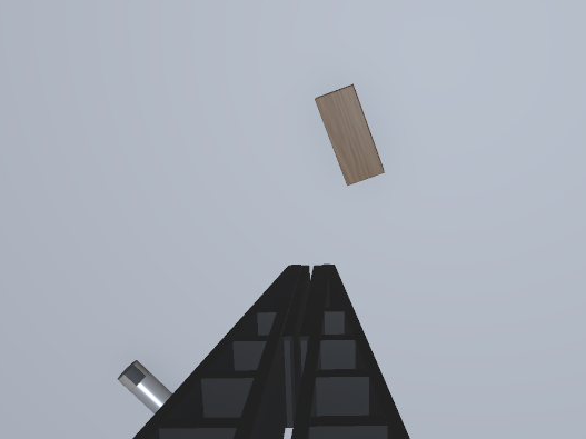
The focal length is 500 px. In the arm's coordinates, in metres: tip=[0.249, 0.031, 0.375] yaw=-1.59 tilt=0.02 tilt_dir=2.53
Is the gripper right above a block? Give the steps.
Block: pixel (349, 135)
Spot straight below the gripper: (345, 137)
Error right in the image ≈ 0.003 m
Error up in the image ≈ 0.002 m
Image right, in the arm's axes = (cos(yaw), sin(yaw)) = (cos(-1.59), sin(-1.59)) = (-0.019, -1.000)
Image up, in the arm's axes = (-sin(yaw), cos(yaw)) = (1.000, -0.019)
Move = error right · image right + error up · image up = 0.003 · (-0.019, -1.000) + 0.002 · (1.000, -0.019) = (0.002, -0.003) m
Target = tip + move = (0.249, 0.031) + (0.002, -0.003) = (0.251, 0.028) m
Distance to move = √(0.002² + (-0.003)²) = 0.004 m
Lined up (within 0.02 m)? 0.004 < 0.02, so yes
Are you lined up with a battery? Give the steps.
Battery: pixel (145, 386)
Spot straight below the gripper: (345, 137)
Error right in the image ≈ -0.178 m
Error up in the image ≈ -0.218 m
Image right, in the arm's axes = (cos(yaw), sin(yaw)) = (cos(-1.59), sin(-1.59)) = (-0.019, -1.000)
Image up, in the arm's axes = (-sin(yaw), cos(yaw)) = (1.000, -0.019)
Move = error right · image right + error up · image up = -0.178 · (-0.019, -1.000) + (-0.218) · (1.000, -0.019) = (-0.215, 0.182) m
Target = tip + move = (0.249, 0.031) + (-0.215, 0.182) = (0.034, 0.213) m
Distance to move = √((-0.215)² + 0.182²) = 0.282 m
Lined up (within 0.02 m)? 0.282 ≥ 0.02, so no
